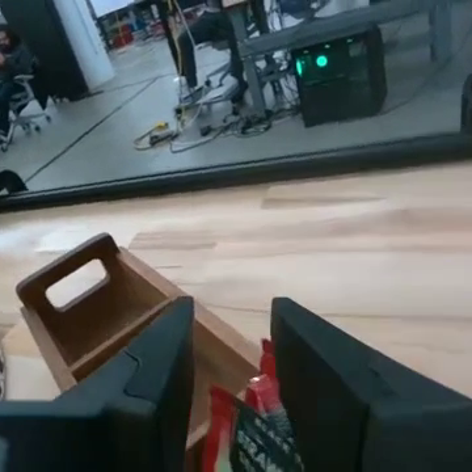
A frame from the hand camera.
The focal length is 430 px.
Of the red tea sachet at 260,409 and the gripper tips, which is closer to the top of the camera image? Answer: the gripper tips
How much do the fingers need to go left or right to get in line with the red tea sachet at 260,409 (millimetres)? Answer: right 12 millimeters
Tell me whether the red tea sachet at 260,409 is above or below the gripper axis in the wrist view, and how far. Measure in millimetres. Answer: down 46 millimeters
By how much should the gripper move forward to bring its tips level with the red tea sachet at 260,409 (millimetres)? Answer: 15 millimeters
